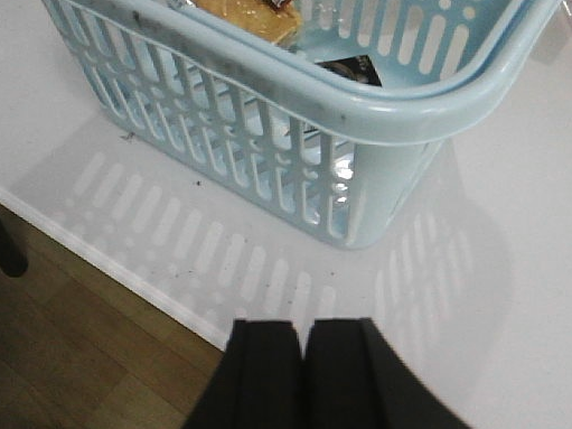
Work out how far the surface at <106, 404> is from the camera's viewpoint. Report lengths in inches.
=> About 42.7 inches
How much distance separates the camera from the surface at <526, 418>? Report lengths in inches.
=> About 13.2 inches
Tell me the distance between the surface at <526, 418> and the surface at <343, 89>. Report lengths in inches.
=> About 9.5 inches
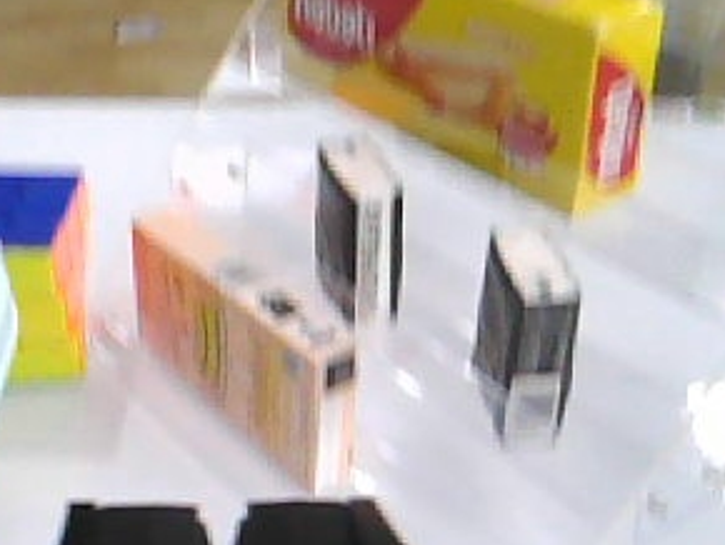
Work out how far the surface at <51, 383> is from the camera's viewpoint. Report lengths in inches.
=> About 24.9 inches
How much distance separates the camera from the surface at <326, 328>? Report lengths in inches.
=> About 21.2 inches
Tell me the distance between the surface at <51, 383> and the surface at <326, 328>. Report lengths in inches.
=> About 7.0 inches
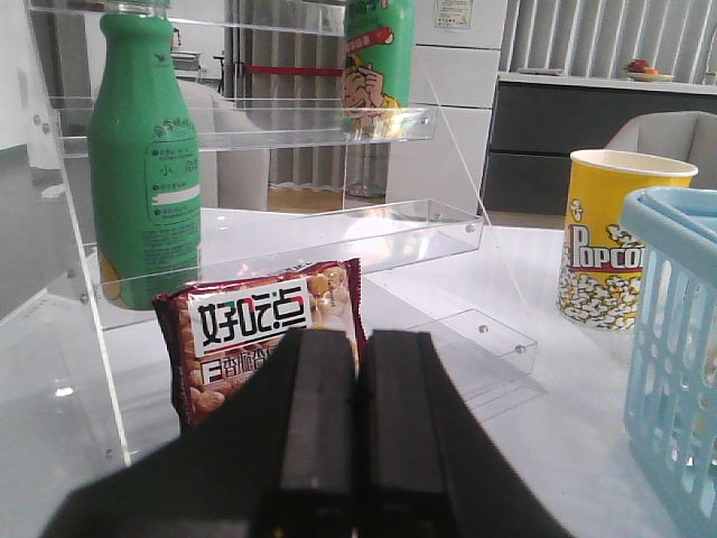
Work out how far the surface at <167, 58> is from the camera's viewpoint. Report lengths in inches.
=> About 13.2 inches
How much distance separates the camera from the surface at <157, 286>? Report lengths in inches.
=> About 13.8 inches
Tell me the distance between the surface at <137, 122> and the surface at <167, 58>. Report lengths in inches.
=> About 1.7 inches
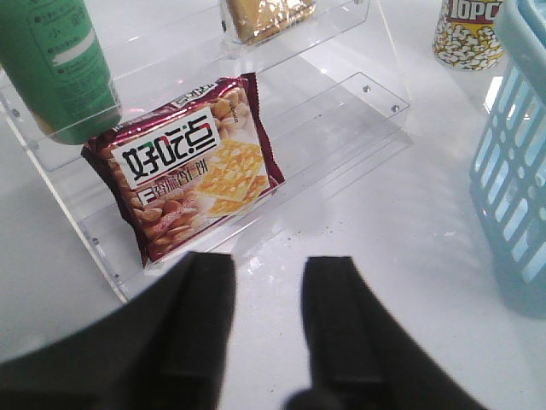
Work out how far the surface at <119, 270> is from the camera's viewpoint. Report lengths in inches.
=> About 14.7 inches
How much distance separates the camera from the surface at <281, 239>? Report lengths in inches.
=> About 15.4 inches
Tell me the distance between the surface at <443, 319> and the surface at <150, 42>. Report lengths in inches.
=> About 20.1 inches
